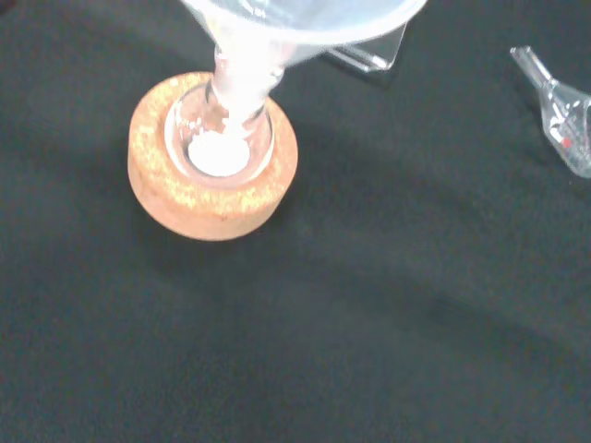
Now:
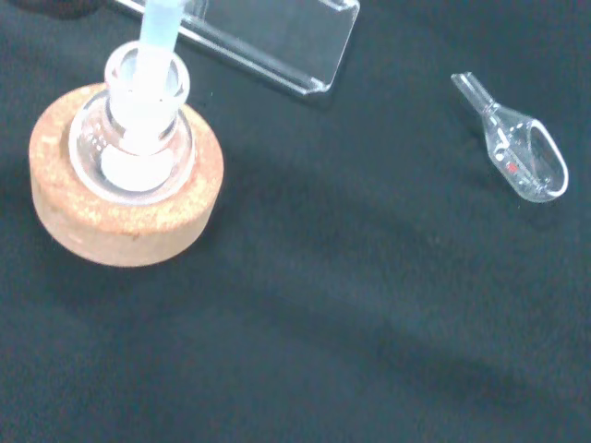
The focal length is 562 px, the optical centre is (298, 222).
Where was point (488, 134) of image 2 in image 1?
[545, 109]
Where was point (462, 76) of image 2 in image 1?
[521, 50]
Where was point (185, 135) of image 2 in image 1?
[266, 124]
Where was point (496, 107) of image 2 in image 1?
[554, 84]
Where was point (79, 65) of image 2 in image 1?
[162, 50]
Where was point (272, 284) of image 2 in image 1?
[338, 257]
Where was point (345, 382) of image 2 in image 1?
[403, 346]
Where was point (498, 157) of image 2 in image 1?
[552, 132]
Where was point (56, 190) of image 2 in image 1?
[156, 177]
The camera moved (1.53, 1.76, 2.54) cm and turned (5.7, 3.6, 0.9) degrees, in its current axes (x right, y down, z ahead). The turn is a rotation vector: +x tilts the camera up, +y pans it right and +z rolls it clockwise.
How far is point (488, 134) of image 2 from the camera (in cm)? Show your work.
Match in image 1: (545, 109)
Lens distortion: small
With the camera's turn undone = (545, 109) rotated by (-5.7, -3.6, -0.9) degrees = (499, 165)
Disparity in y = 165 - 134 = 31 px
Pixels from centre = 165 - 222 = -57 px
Depth = (focal length * move down - pixels from centre * move ahead) / disparity = (562 * 1.76 - (-57) * 2.54) / 31 = (989.12 - (-144.78)) / 31 = 1133.9 / 31 = 36.6 cm
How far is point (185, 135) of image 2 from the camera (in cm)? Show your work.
Match in image 1: (266, 124)
Lens distortion: small
With the camera's turn undone = (266, 124) rotated by (-5.7, -3.6, -0.9) degrees = (230, 181)
Disparity in y = 181 - 135 = 46 px
Pixels from centre = 181 - 222 = -41 px
Depth = (focal length * move down - pixels from centre * move ahead) / disparity = (562 * 1.76 - (-41) * 2.54) / 46 = (989.12 - (-104.14)) / 46 = 1093.26 / 46 = 23.8 cm
